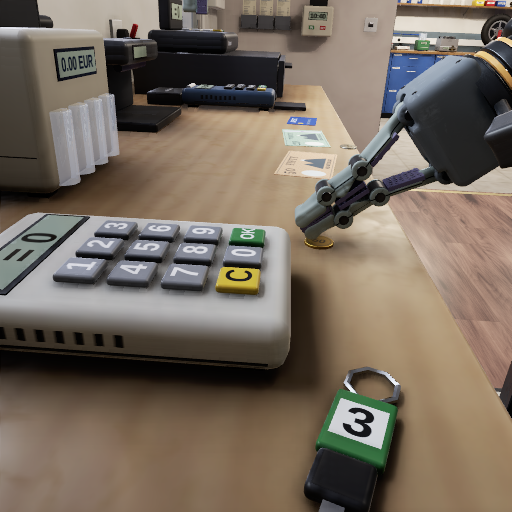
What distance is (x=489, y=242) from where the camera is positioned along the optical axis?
2.649 meters

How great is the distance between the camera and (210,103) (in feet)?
3.286

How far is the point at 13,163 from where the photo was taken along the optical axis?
0.431m

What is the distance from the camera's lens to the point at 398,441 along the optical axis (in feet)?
0.651

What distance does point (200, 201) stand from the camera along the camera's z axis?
46.5 centimetres

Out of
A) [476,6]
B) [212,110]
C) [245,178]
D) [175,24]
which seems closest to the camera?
[245,178]

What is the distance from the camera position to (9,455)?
185 millimetres

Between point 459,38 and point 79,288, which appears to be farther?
point 459,38

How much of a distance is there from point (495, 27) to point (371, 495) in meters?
7.475

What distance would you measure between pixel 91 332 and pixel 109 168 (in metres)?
0.384

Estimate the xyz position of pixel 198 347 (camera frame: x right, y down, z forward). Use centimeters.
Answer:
(-2.7, 4.3, 21.7)

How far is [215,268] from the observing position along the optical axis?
260mm

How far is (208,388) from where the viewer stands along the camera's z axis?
8.79 inches

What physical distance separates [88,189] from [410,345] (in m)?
0.366

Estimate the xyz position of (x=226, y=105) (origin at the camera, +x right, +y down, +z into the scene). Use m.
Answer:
(-0.064, -0.325, 1.003)

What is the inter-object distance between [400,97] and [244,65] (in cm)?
88.3

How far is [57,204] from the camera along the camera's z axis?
44.2 centimetres

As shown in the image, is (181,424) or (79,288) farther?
(79,288)

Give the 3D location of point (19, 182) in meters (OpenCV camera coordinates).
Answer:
(-0.224, -0.070, 0.439)

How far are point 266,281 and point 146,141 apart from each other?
20.33 inches

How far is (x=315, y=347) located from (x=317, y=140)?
551 millimetres

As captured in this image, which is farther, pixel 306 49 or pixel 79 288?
pixel 306 49

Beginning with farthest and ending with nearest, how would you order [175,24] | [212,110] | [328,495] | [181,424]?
1. [175,24]
2. [212,110]
3. [181,424]
4. [328,495]
